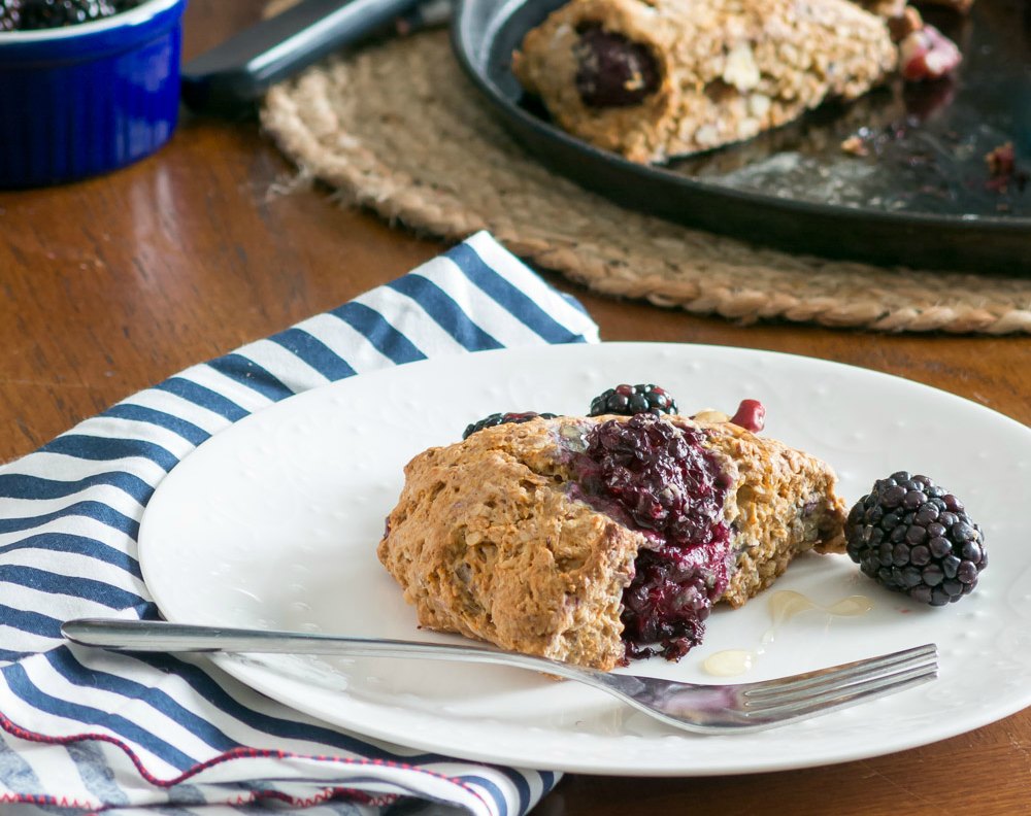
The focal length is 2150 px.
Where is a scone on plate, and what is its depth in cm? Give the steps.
Position in the image: (601, 533)
Edge pixels: (378, 553), (844, 508)
Span in pixels = √((844 − 378)² + (553 − 508)²) = 468 px
Real span ≈ 9.7 cm
Depth = focal length × real span ÷ span in pixels = 2150 × 9.7 ÷ 468 = 44.6 cm
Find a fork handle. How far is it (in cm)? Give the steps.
Position in the image: (288, 643)
Edge pixels: (61, 631), (601, 672)
Span in pixels = √((601 − 61)² + (672 − 631)²) = 542 px
Real span ≈ 10.6 cm
Depth = focal length × real span ÷ span in pixels = 2150 × 10.6 ÷ 542 = 42.0 cm
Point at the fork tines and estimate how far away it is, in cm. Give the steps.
Position in the image: (841, 684)
Edge pixels: (746, 707), (936, 661)
Span in pixels = √((936 − 746)² + (707 − 661)²) = 195 px
Real span ≈ 3.8 cm
Depth = focal length × real span ÷ span in pixels = 2150 × 3.8 ÷ 195 = 41.9 cm
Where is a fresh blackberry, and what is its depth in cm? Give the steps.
Position in the image: (916, 540)
Edge pixels: (859, 501), (976, 581)
Span in pixels = √((976 − 859)² + (581 − 501)²) = 142 px
Real span ≈ 3.0 cm
Depth = focal length × real span ÷ span in pixels = 2150 × 3.0 ÷ 142 = 45.4 cm
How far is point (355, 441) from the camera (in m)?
0.51
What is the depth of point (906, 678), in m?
0.42
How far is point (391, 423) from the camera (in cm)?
51.2
